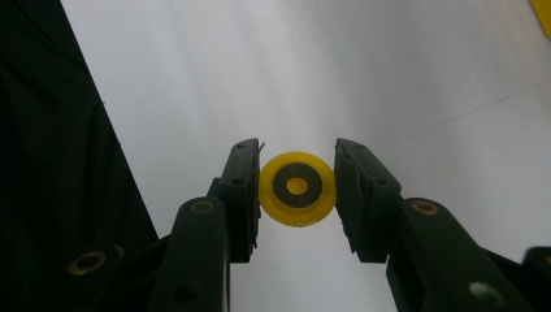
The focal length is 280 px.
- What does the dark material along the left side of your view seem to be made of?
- Black fabric
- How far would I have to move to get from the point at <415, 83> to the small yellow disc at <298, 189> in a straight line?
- I'd say 167 mm.
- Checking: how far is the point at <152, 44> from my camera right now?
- The camera is 227 mm from the point at <152, 44>.
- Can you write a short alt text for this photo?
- A black robotic gripper holds a small round object over a pale surface.
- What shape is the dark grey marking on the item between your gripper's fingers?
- It is a ring.
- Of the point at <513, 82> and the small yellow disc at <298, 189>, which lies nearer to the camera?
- It's the small yellow disc at <298, 189>.
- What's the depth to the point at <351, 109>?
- It's roughly 216 mm from the lens.
